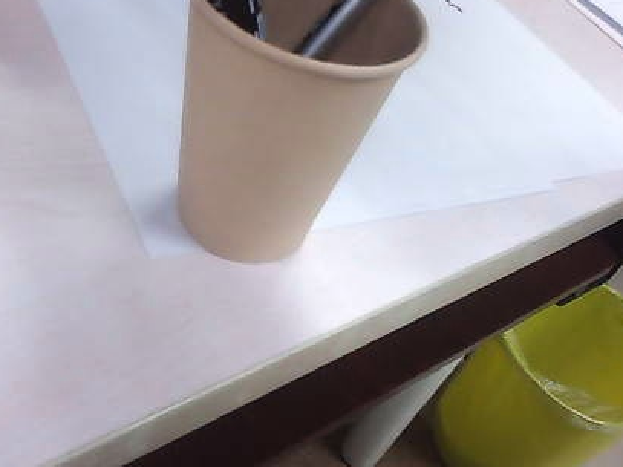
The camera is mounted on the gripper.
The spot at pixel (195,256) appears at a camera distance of 246 millimeters.
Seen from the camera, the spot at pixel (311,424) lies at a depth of 256 millimeters.
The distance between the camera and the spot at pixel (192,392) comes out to 209 millimeters.
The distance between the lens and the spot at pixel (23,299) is 213 millimeters.
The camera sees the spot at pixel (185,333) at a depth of 223 millimeters.
